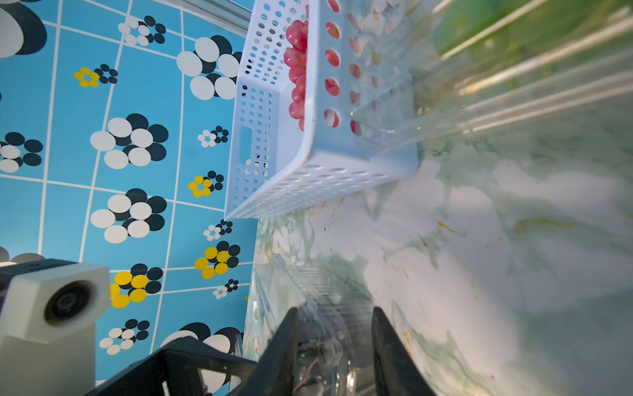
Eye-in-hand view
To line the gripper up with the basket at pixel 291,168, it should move 2cm to the left and 5cm up.
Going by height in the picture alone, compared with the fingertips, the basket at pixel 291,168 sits higher.
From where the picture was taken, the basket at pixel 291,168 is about 11cm away.
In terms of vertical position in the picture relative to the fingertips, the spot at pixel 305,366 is further down.
